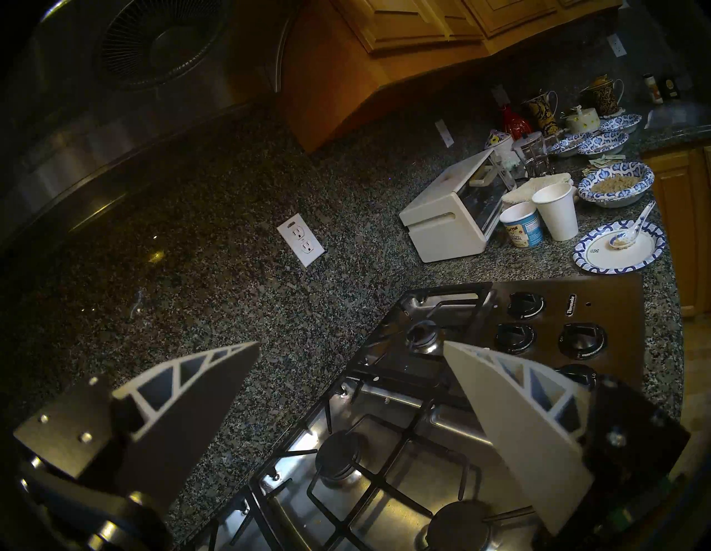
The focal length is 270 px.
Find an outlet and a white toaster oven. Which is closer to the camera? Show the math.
Outlet: pixel (295, 230), depth ≈ 62.8 cm
White toaster oven: pixel (450, 220), depth ≈ 70.5 cm
Depths: 62.8 < 70.5
Closer to the camera: outlet
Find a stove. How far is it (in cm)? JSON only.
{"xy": [391, 463], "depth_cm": 34.7}
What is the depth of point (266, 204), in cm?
59.3
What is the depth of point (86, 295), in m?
0.385
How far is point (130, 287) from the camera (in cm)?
43.0
